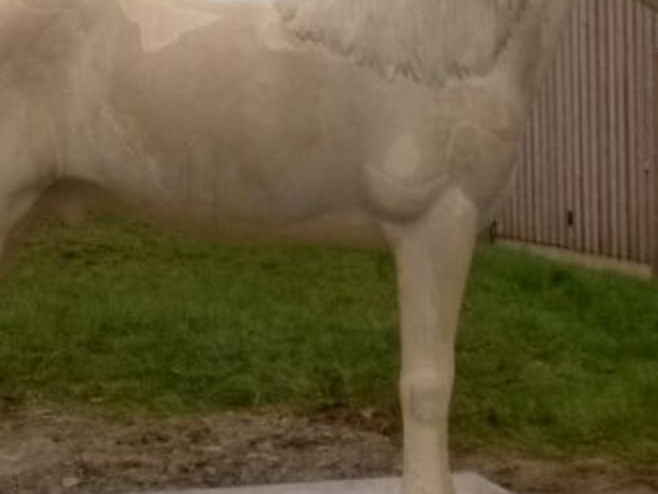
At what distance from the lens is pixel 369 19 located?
13.0ft

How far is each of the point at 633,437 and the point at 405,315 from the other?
10.9 ft

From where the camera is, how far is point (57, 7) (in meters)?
3.99

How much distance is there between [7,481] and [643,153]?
725 centimetres

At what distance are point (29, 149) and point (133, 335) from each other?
4906 mm

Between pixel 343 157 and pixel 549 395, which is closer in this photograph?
pixel 343 157

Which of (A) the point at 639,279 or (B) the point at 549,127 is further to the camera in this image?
(B) the point at 549,127

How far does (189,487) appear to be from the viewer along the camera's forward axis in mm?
5961

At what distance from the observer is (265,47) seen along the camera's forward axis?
3970mm

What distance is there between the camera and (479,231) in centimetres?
404

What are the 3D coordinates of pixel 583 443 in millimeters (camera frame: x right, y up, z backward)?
(1128, -870, -6975)

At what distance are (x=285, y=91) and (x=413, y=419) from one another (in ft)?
3.00

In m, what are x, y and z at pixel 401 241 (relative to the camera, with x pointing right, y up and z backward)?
(0.18, 0.02, -3.98)

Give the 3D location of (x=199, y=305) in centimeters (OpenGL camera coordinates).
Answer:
(-81, -36, -963)

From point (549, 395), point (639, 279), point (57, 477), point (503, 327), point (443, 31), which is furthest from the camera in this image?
point (639, 279)

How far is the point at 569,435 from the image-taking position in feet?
23.2

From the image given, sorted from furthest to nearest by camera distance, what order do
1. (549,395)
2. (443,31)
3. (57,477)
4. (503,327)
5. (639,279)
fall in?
(639,279)
(503,327)
(549,395)
(57,477)
(443,31)

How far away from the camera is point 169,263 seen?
37.6 ft

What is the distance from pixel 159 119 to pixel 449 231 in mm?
795

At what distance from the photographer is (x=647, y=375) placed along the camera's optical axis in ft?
26.2

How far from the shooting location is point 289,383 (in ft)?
25.8

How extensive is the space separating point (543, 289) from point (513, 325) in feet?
3.88
